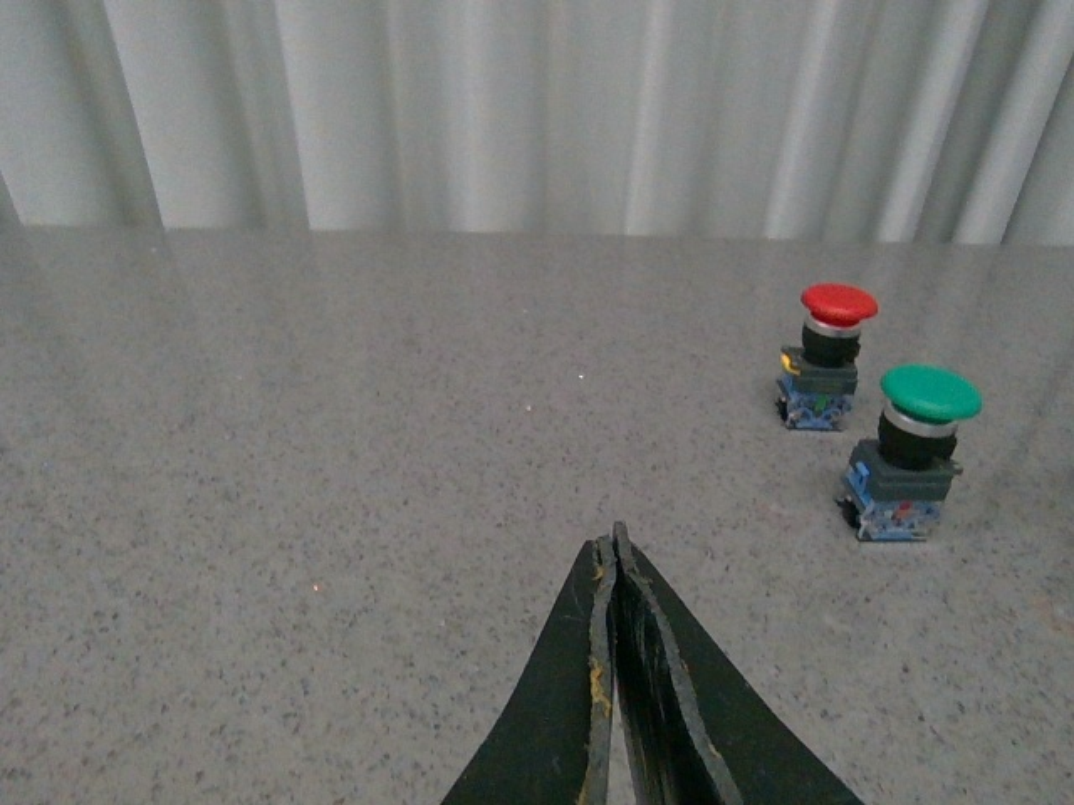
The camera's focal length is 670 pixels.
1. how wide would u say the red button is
Something like 3.6 cm.
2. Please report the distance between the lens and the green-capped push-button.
26.8 cm or so.
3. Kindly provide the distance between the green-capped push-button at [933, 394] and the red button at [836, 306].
It's about 8.5 cm.
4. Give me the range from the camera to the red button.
Maybe 33.8 cm.
